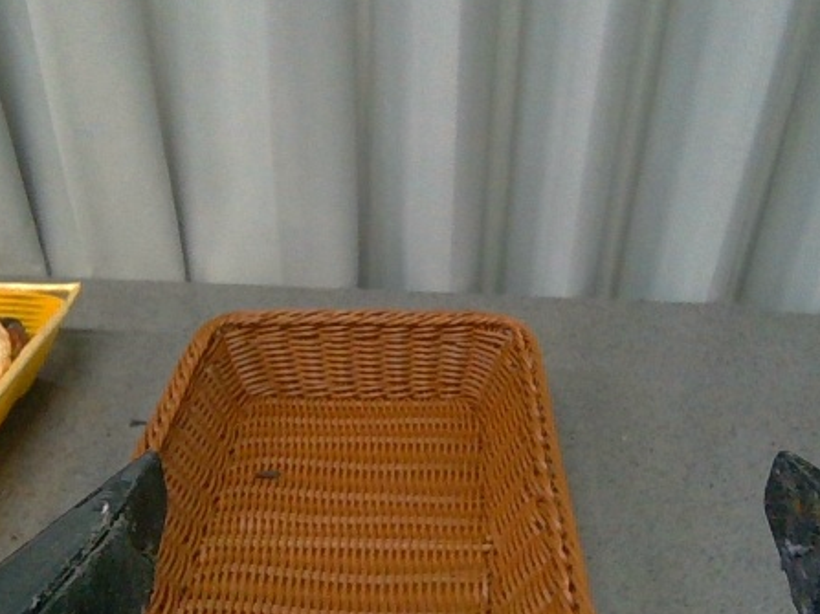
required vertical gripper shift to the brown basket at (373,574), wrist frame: down 26.6 cm
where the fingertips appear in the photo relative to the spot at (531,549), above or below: above
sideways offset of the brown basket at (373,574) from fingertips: left 1.9 cm
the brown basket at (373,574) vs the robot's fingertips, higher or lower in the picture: lower
